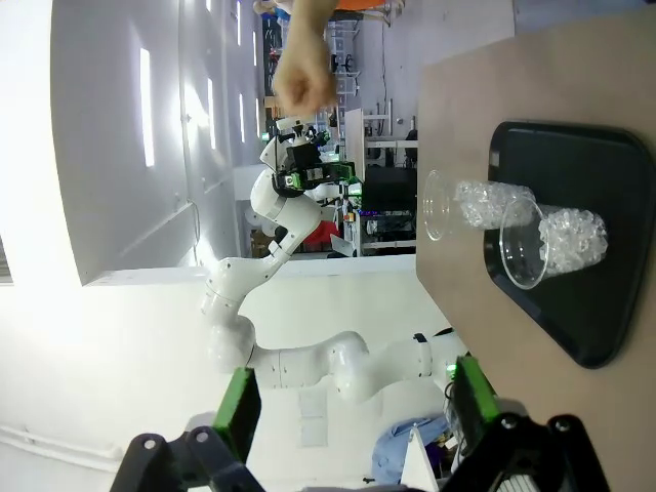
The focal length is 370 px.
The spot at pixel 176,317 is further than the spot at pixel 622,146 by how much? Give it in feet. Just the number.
3.8
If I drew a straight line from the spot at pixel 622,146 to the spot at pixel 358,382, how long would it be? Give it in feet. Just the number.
2.5
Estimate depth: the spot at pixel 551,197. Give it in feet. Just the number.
1.5
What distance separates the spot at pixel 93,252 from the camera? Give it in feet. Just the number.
5.7
